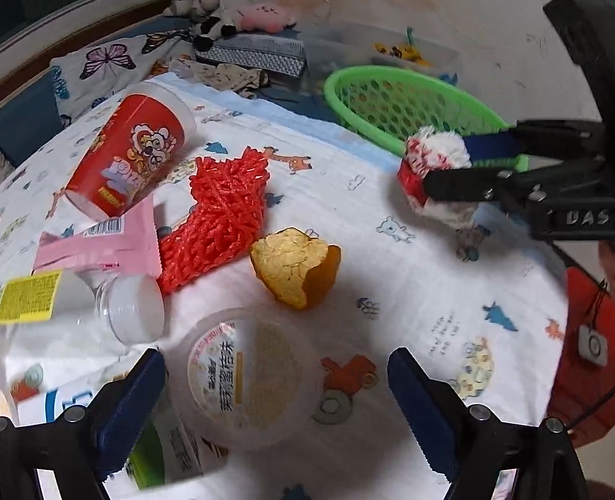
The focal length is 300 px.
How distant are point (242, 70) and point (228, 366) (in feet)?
3.65

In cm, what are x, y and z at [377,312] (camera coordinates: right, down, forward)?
(4.3, 3.7, 18.0)

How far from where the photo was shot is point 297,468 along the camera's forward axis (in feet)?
0.41

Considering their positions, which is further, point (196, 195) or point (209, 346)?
point (196, 195)

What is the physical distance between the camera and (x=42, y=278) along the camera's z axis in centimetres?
12.9

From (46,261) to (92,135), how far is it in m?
0.28

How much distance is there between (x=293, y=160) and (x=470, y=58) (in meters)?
0.87

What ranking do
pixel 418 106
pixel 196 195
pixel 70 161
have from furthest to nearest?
pixel 418 106 → pixel 70 161 → pixel 196 195

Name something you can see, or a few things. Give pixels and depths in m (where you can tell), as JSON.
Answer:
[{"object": "red net", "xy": [220, 215]}, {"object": "red paper cup", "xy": [127, 156], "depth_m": 0.202}, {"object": "wad", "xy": [443, 150], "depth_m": 0.159}, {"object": "bottle", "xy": [79, 299], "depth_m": 0.124}, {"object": "orange peel", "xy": [297, 268], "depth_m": 0.166}, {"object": "clear plastic tub", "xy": [245, 377]}]

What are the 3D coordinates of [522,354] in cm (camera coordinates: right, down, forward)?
(14.9, 6.7, 15.9)

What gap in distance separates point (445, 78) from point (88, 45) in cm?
141.4

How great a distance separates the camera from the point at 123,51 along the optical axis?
2.587ft

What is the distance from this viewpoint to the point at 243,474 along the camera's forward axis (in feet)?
0.40

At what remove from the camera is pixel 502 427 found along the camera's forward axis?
0.06 meters

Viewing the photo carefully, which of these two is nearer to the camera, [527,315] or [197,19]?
[527,315]

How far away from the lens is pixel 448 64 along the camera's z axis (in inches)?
24.31

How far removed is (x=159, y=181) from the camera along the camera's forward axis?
0.835ft

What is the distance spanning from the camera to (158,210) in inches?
9.12
